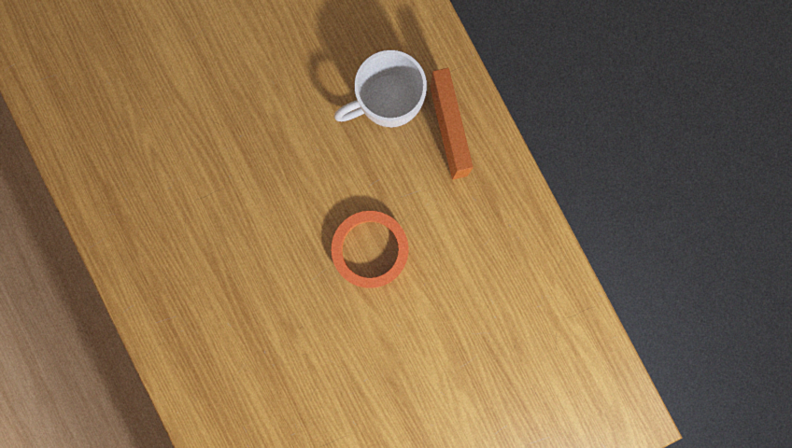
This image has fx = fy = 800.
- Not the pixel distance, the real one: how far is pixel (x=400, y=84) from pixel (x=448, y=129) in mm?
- 127 mm.
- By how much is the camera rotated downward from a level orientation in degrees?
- 86°.
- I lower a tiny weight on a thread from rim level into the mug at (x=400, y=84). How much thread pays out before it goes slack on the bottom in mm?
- 78 mm.
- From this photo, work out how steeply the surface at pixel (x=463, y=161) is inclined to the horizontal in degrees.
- 0°.
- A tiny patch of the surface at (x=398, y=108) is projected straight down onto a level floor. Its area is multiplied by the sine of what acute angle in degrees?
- 90°.
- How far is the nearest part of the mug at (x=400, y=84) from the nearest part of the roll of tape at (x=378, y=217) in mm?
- 113 mm.
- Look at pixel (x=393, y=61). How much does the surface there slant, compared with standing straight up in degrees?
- 3°.
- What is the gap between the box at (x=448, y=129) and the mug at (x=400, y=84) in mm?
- 10 mm.
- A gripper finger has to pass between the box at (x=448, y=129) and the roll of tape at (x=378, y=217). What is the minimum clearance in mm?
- 95 mm.
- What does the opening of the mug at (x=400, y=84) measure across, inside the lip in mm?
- 83 mm.
